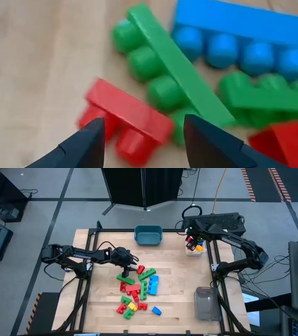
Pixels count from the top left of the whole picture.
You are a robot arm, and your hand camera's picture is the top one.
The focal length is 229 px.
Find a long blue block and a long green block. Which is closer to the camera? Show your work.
Long blue block: at (245, 29), depth ≈ 19.9 cm
Long green block: at (170, 74), depth ≈ 17.1 cm
Compare the depths: 17.1 < 19.9
Closer: long green block
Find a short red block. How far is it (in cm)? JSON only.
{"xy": [129, 120], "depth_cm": 14.9}
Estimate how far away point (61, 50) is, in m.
0.21
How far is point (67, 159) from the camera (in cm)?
6.7
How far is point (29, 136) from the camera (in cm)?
17.2
